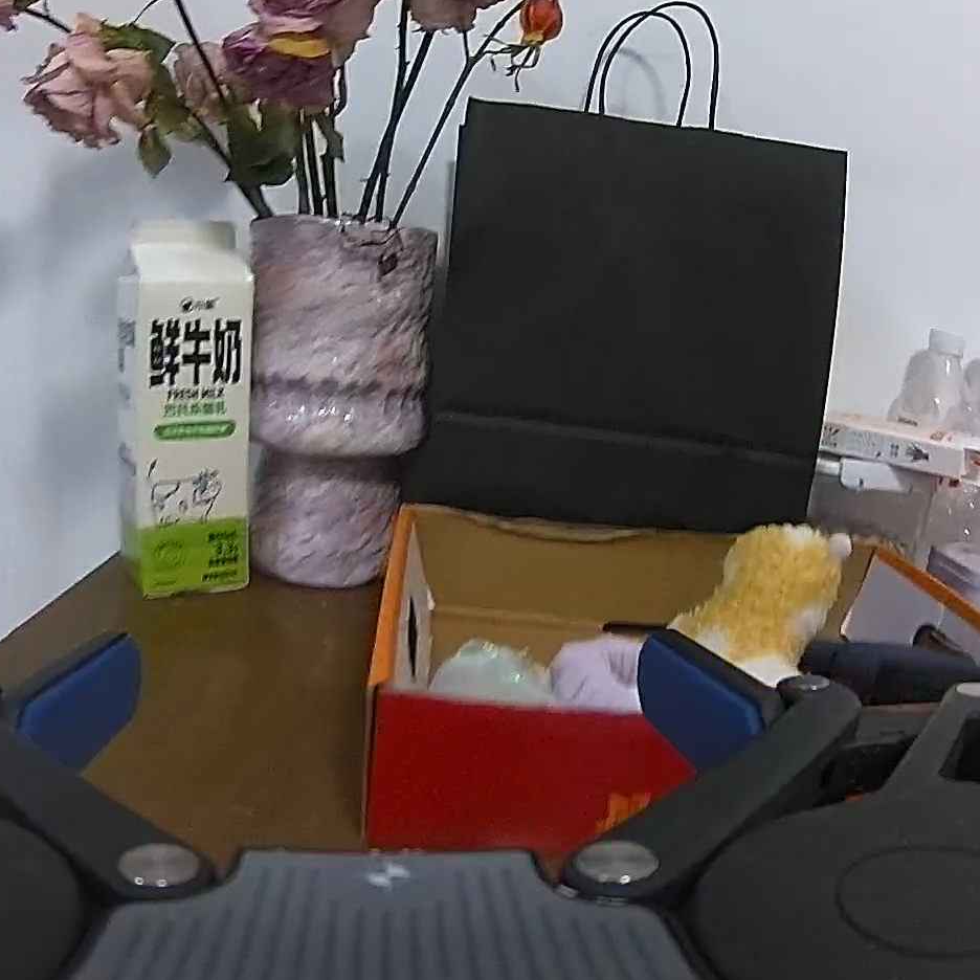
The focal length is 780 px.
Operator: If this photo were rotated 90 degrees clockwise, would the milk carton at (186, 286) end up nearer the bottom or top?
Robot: top
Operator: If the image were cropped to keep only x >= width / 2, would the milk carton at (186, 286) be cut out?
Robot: yes
